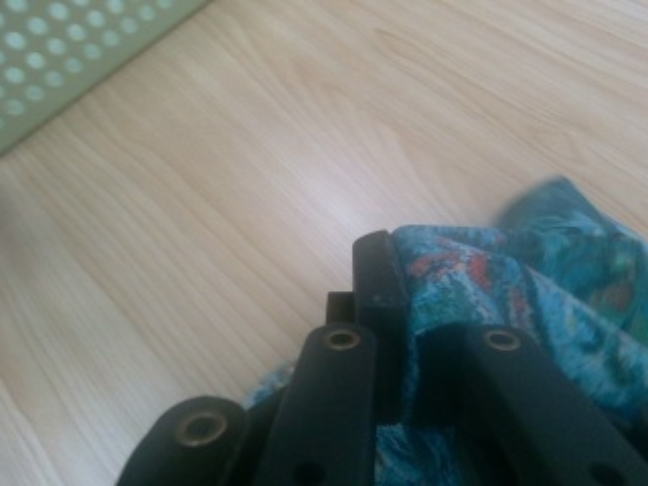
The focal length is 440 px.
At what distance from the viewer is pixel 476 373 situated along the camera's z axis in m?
0.065

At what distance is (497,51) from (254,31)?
16.6cm

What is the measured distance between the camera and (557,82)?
249 millimetres

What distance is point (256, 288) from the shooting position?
233mm

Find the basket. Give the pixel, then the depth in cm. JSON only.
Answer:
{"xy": [17, 61], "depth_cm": 27.5}

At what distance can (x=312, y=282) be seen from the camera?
22.8cm

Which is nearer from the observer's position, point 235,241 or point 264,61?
point 235,241

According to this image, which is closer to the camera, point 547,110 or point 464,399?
point 464,399

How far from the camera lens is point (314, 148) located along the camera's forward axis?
26.2 centimetres

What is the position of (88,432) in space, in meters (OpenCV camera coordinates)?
(-0.114, 0.092, 0.219)

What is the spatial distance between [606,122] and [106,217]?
11.53 inches

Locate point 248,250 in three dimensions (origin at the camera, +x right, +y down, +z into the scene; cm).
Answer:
(-4.1, 0.4, 24.3)

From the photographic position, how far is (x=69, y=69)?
0.297 m

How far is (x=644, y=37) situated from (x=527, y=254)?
19.0 centimetres

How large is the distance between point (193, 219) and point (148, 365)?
3.24 inches

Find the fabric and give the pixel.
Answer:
(574, 294)

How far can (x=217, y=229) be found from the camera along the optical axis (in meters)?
0.252

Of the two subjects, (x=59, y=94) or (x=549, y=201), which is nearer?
(x=549, y=201)

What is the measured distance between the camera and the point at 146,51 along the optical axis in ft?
1.057
